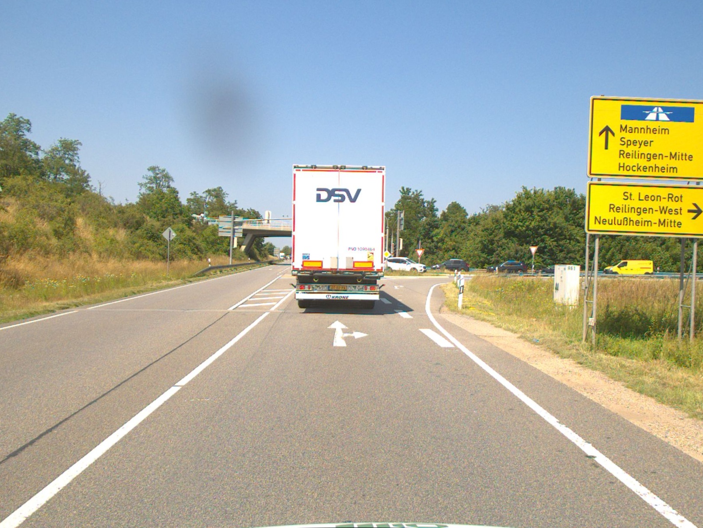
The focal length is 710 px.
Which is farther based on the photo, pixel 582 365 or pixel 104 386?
pixel 582 365

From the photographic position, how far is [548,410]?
7.34 m

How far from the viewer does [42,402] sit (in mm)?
7548

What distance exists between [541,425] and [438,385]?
2.07 m

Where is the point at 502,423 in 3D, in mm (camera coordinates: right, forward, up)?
(1459, 6835, -1458)

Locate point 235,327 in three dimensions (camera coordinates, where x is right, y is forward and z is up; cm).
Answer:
(-257, 1571, -133)

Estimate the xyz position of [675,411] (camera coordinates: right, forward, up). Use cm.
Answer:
(358, 783, -155)

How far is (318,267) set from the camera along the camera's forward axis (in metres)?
19.4

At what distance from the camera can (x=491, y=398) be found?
25.9 ft

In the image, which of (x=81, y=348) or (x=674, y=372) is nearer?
(x=674, y=372)

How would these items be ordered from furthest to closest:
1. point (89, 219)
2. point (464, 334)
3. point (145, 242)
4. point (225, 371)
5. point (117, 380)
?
1. point (145, 242)
2. point (89, 219)
3. point (464, 334)
4. point (225, 371)
5. point (117, 380)

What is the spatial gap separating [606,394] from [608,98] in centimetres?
618

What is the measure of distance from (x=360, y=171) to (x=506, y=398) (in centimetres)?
1223

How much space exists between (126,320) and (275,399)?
414 inches

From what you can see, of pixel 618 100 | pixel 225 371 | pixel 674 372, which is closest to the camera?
pixel 225 371

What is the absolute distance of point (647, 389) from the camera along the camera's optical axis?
8.95 metres

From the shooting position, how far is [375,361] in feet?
34.8

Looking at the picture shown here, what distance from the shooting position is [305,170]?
1934 cm

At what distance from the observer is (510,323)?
17.2 meters

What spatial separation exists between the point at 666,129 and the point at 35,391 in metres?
11.1

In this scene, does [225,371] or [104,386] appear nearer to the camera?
[104,386]

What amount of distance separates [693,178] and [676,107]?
4.15 ft

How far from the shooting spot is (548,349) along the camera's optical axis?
511 inches
